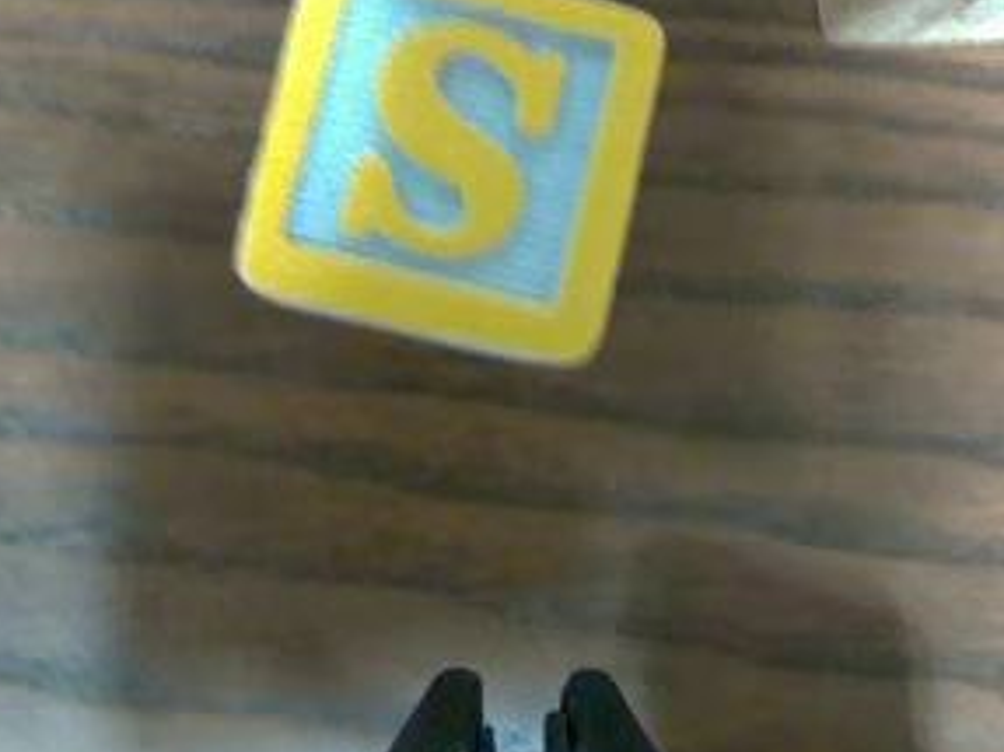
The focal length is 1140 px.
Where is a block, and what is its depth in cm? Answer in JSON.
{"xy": [470, 78], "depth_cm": 9.2}
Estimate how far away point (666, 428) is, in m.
0.124
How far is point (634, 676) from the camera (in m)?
0.123
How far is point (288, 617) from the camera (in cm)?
11.9
